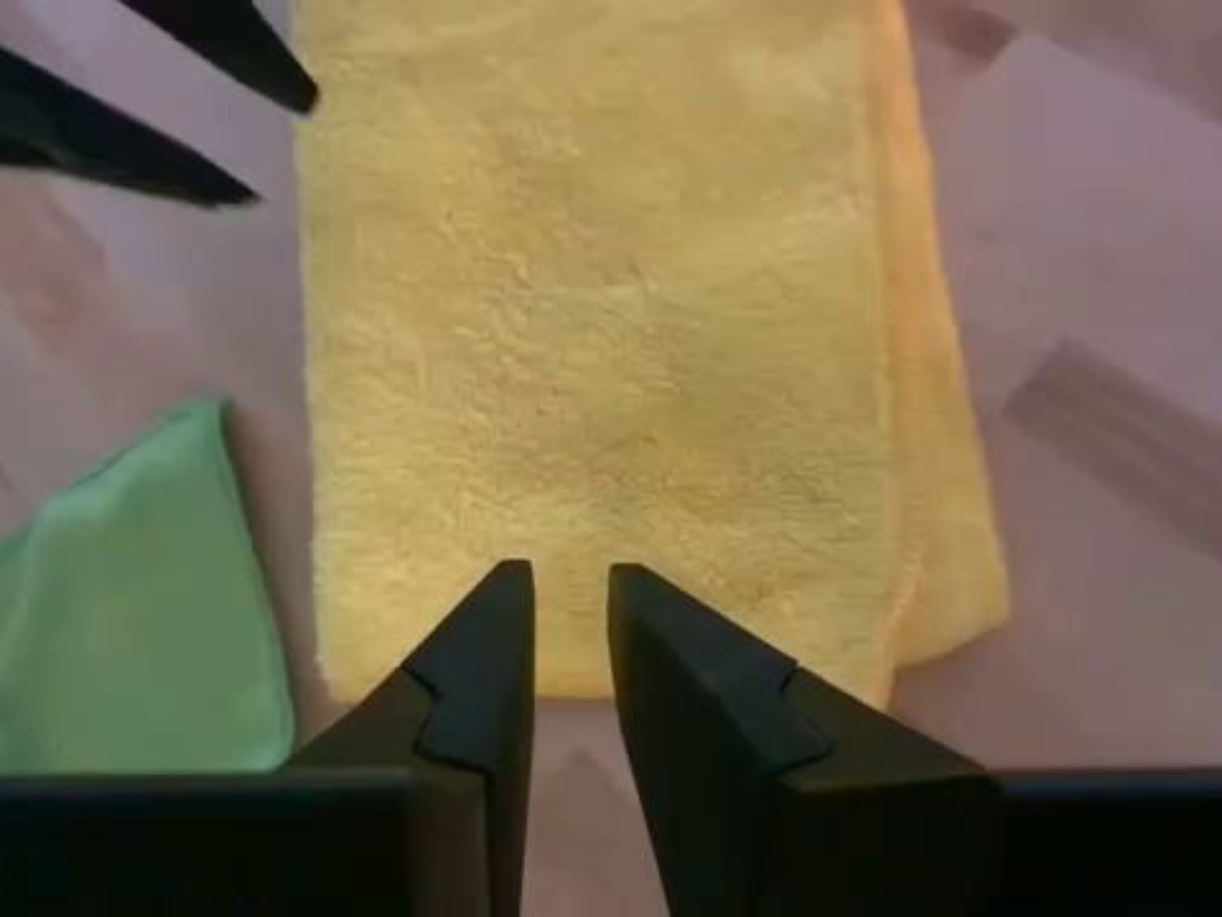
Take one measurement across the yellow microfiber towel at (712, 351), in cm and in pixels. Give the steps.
Actual span ≈ 15.4 cm
Endpoints: (309, 351), (958, 351)
Span in pixels = 958 − 309 = 649 px
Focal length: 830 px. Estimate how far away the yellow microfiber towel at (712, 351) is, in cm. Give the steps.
Distance from the camera = focal length × actual span ÷ span in pixels = 830 × 15.4 ÷ 649 = 19.7 cm
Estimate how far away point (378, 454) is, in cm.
21.0
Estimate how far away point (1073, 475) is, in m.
0.153
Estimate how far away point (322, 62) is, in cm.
22.9
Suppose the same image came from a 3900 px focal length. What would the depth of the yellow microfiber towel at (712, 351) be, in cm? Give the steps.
Distance from the camera = focal length × actual span ÷ span in pixels = 3900 × 15.4 ÷ 649 = 92.5 cm
